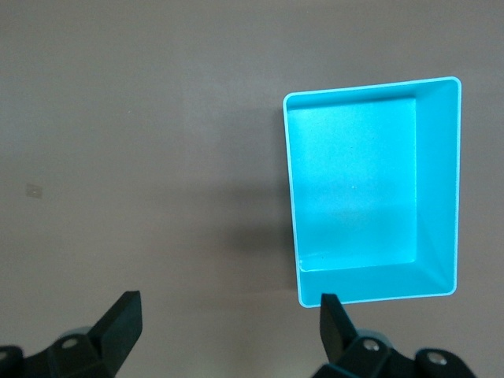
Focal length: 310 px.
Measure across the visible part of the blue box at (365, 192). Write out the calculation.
Real span ≈ 25.1 cm
Opposite edges: (290, 199), (458, 185)
Apparent span = sqrt((458 - 290)^2 + (199 - 185)^2) = 169 px
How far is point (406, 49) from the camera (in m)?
0.492
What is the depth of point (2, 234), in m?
0.558
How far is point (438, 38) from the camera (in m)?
0.488
